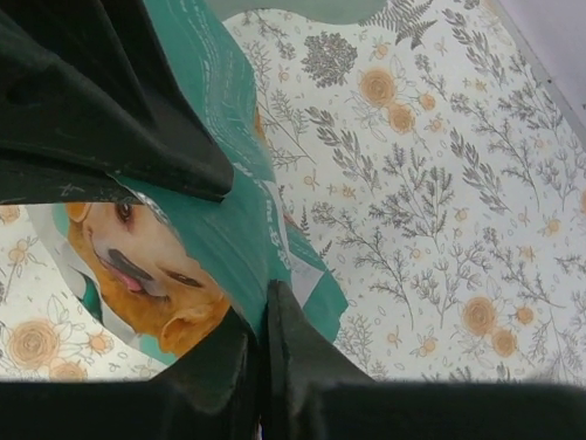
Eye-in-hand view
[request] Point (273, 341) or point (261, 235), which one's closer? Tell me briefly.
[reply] Looks like point (273, 341).
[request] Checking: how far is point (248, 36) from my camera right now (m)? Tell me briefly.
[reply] The depth is 0.505 meters.
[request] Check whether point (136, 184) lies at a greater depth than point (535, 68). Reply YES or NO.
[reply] NO.
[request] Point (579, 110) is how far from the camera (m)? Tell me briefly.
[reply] 0.611 meters, roughly.
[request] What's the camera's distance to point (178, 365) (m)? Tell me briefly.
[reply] 0.084 meters.
